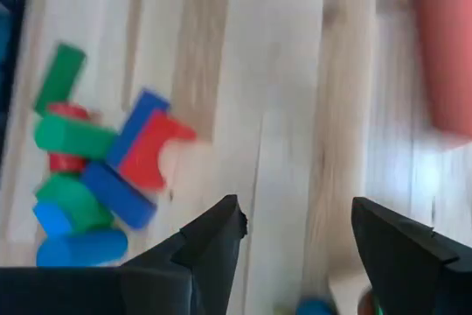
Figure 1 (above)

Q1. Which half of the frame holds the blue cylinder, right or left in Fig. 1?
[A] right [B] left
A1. [B]

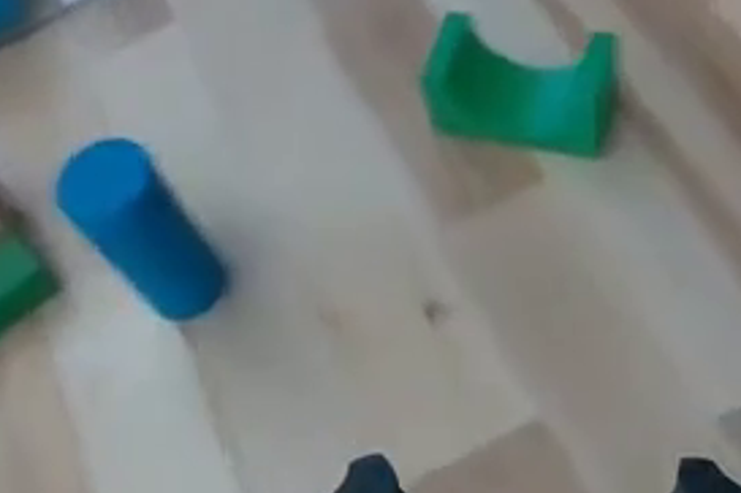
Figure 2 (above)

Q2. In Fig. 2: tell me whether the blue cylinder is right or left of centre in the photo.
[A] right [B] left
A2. [B]

